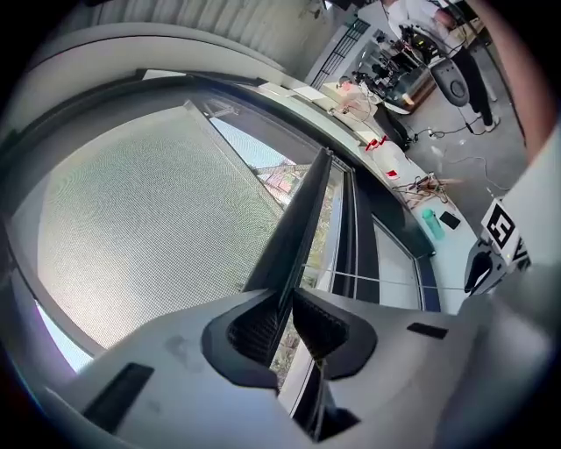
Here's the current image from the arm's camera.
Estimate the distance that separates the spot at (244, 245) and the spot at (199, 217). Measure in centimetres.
approximately 19 centimetres
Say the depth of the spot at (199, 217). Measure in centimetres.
approximately 38 centimetres
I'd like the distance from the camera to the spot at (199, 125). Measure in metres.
approximately 0.43 metres
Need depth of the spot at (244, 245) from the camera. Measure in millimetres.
approximately 477 millimetres
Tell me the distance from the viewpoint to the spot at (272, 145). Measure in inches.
approximately 18 inches
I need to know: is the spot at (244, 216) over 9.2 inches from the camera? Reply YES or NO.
YES
